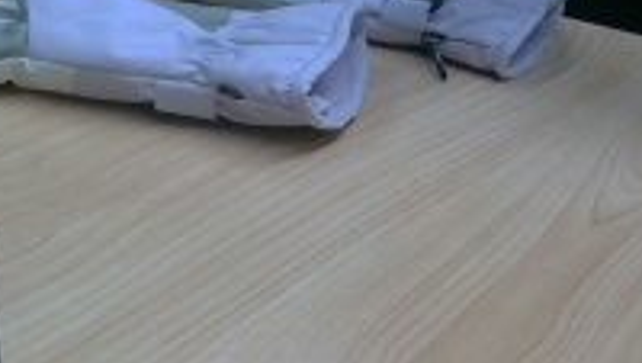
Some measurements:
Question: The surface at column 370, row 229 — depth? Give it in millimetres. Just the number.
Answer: 245

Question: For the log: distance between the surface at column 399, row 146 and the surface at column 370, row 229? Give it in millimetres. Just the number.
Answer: 69

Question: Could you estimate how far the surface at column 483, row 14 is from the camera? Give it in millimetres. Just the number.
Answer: 375

